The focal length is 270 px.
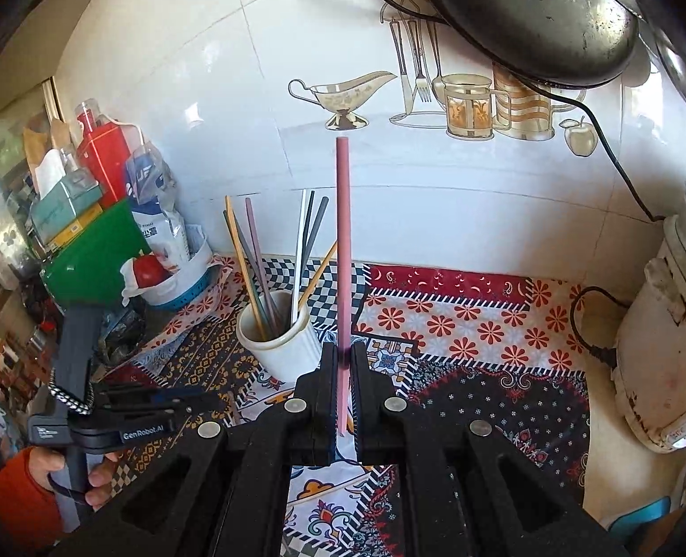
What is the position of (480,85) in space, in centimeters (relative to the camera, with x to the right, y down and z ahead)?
(14.3, -20.1, 20.7)

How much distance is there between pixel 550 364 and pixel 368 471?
0.266 m

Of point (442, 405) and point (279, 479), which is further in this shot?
point (442, 405)

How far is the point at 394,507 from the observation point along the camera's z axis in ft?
0.663

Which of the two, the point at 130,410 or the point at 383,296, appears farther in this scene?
the point at 383,296

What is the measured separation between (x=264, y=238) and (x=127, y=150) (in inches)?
16.66

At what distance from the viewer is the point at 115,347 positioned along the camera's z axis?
38.2 centimetres

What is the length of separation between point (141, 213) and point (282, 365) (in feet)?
1.152

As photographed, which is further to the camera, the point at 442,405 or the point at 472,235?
the point at 472,235

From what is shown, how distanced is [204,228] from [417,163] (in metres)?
0.453

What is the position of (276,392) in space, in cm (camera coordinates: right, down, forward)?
(-8.7, 15.0, 33.2)

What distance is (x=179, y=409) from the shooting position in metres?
0.171

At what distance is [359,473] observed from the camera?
239mm

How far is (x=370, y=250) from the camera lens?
41.8 cm

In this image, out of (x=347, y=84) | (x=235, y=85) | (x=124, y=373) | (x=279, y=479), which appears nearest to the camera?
(x=279, y=479)

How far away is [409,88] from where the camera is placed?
0.240 meters

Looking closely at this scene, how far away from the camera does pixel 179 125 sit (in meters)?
0.365

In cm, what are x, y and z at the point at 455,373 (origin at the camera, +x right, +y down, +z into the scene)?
(14.1, 11.8, 30.7)

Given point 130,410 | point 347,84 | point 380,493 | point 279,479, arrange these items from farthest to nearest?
point 347,84 > point 380,493 > point 130,410 > point 279,479

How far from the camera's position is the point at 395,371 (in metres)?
0.328

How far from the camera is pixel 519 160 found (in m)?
0.242

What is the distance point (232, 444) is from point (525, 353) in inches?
14.39

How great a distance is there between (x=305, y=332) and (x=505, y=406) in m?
0.256
